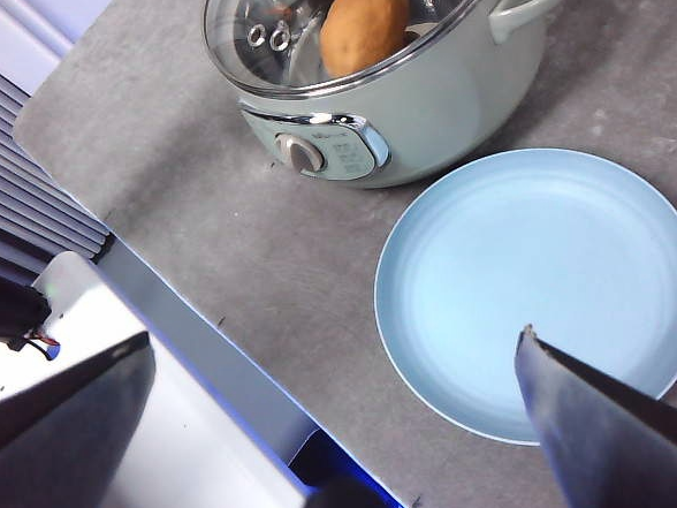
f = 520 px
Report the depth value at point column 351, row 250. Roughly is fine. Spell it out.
Forty-three centimetres
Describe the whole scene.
A pale green electric cooking pot with a front dial sits on a grey surface, with a rounded orange-brown item in it. An empty light blue plate lies nearby. Two dark gripper fingers reach in from the lower edges, and a white surface is visible past the edge at the lower left.
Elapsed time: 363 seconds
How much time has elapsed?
363 seconds have elapsed.
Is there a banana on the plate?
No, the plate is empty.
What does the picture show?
A gripper's view of a grey surface holding a light blue plate and a pale green electric pot with a brownish-orange, potato-like item in it.
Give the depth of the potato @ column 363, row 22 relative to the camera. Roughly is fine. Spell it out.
Thirty-eight centimetres
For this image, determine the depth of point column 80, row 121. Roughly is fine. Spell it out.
Sixty-seven centimetres
